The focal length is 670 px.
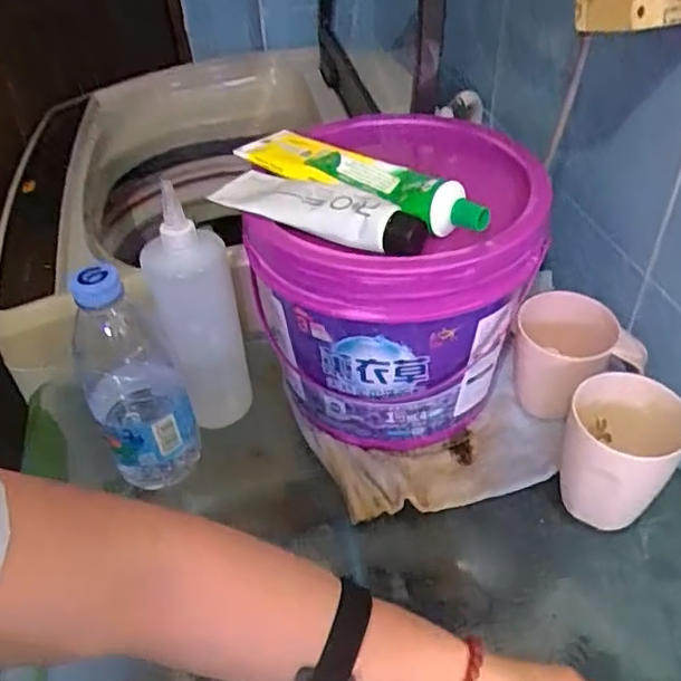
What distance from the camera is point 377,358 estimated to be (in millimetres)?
487

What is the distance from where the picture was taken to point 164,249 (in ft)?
1.614

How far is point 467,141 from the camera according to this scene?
586 millimetres

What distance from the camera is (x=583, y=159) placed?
0.640 meters

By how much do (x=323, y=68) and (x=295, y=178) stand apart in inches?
26.89

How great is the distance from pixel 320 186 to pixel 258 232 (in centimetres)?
5.5

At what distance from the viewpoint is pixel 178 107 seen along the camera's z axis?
3.954ft

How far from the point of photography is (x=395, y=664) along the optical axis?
1.311 ft

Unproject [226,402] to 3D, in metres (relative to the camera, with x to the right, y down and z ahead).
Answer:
(-0.096, 0.052, 0.563)

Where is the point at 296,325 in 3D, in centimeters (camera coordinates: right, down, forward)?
(-3.3, -1.1, 49.8)

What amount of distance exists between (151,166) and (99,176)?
8.7 centimetres

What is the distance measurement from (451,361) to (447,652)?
7.65 inches

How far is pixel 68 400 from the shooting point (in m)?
0.705

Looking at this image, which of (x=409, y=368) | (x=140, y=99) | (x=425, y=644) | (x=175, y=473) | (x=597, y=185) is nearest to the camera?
(x=425, y=644)

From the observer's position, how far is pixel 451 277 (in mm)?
426

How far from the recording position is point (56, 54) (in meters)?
1.179

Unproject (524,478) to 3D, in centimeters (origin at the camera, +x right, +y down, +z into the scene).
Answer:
(14.7, 11.0, 53.6)

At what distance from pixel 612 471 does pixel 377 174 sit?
26.6 cm

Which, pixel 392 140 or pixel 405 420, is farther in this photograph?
pixel 392 140

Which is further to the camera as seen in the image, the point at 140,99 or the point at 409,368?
the point at 140,99

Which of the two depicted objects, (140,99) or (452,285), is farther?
(140,99)

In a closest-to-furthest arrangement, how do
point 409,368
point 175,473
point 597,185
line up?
point 409,368
point 175,473
point 597,185

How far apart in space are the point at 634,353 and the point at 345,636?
30.0cm
